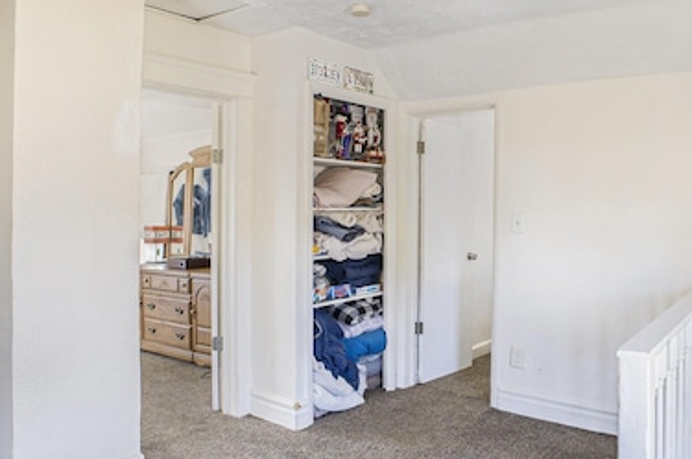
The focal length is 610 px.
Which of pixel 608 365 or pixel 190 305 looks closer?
pixel 608 365

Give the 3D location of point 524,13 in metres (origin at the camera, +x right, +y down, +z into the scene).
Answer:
(0.87, -1.04, 2.89)

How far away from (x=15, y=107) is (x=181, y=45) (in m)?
1.07

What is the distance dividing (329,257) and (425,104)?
1.15m

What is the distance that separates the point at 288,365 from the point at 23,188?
1.62 metres

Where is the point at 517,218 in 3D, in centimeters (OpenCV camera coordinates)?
(102, -7, 354)

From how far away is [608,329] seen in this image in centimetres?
321

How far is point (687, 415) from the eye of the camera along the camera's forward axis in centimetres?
204

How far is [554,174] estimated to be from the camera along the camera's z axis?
133 inches

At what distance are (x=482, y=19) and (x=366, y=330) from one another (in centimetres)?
194

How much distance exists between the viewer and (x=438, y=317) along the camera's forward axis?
4225mm

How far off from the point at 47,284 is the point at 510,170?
2.45m

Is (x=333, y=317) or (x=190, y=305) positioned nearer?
(x=333, y=317)

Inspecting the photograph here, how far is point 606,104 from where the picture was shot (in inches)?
126

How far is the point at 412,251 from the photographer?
13.2ft

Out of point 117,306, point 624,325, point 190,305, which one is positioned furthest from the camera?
point 190,305

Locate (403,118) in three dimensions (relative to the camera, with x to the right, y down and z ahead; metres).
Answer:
(0.38, -0.72, 3.98)

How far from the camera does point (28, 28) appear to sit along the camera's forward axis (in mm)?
2310

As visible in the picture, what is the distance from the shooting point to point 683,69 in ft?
9.63

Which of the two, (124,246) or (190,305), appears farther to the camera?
(190,305)

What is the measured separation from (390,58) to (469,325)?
2.06 m

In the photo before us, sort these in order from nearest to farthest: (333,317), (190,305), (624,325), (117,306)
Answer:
(117,306), (624,325), (333,317), (190,305)

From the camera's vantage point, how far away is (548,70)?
3.28 m
